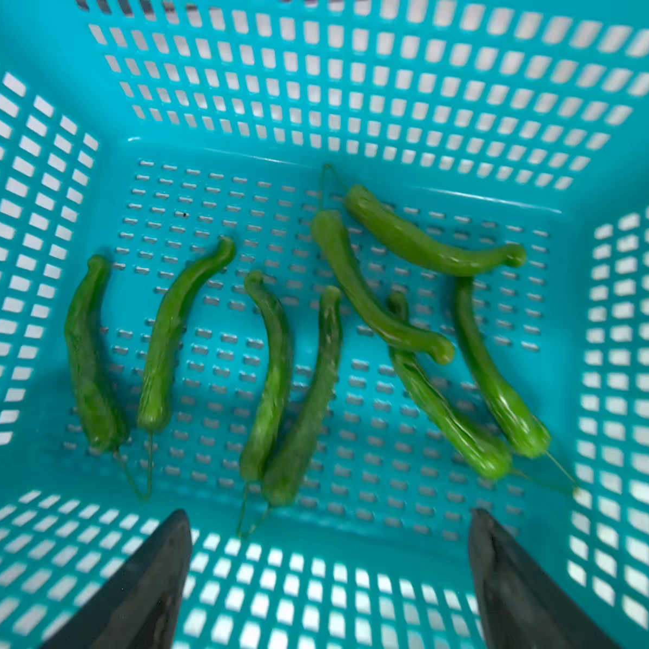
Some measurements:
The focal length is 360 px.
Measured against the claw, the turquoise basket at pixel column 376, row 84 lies right.
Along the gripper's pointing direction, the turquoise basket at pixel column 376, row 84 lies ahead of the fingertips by 0.137 m.
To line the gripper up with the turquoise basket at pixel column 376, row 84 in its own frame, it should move 0.020 m to the right and 0.104 m up.
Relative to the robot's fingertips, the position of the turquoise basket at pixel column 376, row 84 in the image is higher.
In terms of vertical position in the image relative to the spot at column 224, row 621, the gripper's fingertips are further up.
